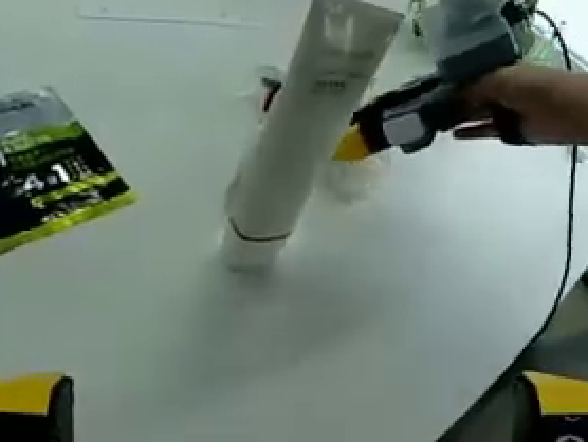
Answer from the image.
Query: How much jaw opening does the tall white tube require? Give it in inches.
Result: 1.6 inches
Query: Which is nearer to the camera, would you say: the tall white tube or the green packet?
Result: the tall white tube
